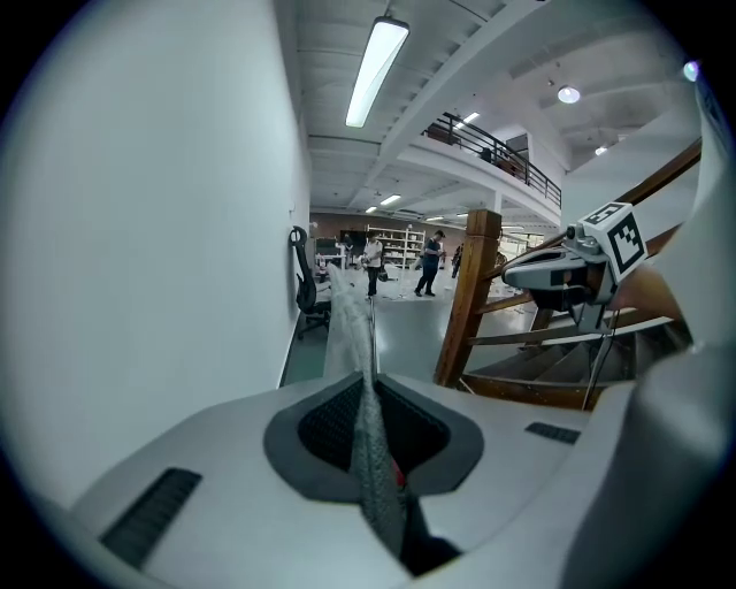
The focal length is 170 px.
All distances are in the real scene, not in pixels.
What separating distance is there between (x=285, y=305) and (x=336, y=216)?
409.7 centimetres

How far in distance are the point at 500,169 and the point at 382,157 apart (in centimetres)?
256.5

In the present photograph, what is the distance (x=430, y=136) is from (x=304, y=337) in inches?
154.98

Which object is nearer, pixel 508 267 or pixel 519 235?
pixel 508 267

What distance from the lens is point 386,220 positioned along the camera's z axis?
5090 mm

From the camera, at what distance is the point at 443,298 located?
366.9cm

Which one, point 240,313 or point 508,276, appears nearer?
point 508,276

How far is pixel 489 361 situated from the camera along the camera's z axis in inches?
62.10

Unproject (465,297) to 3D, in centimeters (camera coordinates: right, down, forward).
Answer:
(60.9, 3.5, 100.5)

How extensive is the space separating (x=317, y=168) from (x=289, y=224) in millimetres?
2798

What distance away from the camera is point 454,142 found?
2.576 metres

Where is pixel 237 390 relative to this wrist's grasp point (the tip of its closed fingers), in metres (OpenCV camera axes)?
(-0.513, 0.330, 0.413)

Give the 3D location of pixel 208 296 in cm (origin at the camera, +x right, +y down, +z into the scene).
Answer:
(-47.8, 1.3, 41.2)

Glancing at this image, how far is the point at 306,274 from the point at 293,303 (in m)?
0.492

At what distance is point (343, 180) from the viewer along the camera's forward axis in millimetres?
3813

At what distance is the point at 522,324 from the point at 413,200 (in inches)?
153.35

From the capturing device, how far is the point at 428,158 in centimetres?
232.8

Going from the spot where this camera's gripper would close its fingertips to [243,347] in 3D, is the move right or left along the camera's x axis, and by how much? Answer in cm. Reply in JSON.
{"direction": "left", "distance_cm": 53.7}

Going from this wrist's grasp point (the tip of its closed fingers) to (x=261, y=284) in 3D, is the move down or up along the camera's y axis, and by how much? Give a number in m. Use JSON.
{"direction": "up", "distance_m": 0.093}

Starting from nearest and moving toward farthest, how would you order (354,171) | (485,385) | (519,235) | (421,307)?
(485,385)
(421,307)
(354,171)
(519,235)

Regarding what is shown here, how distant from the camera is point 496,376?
3.115 feet

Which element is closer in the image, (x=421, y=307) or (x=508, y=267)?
(x=508, y=267)

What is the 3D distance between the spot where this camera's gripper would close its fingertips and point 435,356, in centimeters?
184.2

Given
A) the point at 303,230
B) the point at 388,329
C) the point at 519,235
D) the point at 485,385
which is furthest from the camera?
the point at 519,235

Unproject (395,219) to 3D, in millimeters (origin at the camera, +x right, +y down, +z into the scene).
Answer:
(839, -2268, 5130)

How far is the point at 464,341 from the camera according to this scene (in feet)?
3.437

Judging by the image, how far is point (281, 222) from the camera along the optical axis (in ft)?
4.026
